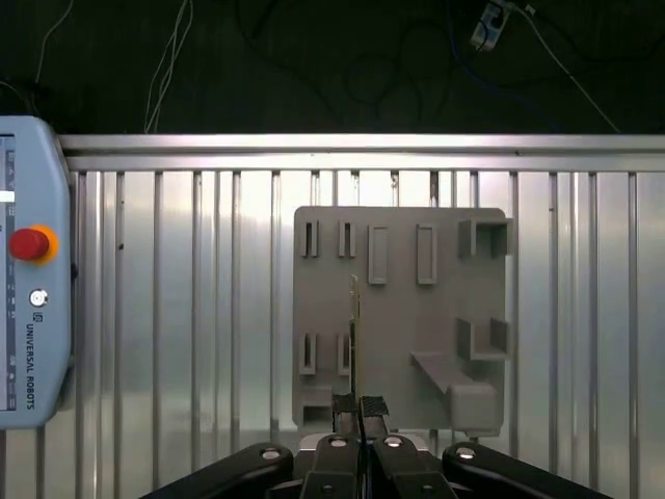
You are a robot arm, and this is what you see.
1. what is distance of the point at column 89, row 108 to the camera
1.259 m.
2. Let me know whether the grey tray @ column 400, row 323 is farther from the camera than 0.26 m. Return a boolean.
True
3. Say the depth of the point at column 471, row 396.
0.265 m.
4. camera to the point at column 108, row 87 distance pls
1.261 m.
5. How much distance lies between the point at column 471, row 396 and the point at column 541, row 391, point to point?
0.192 m.
